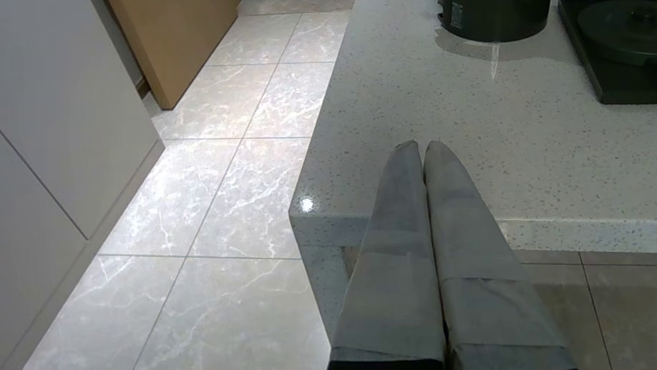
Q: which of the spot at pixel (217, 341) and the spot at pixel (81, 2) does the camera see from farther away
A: the spot at pixel (81, 2)
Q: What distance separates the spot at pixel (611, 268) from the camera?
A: 1.22 meters
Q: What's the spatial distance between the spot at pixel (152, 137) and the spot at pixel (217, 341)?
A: 0.98 meters
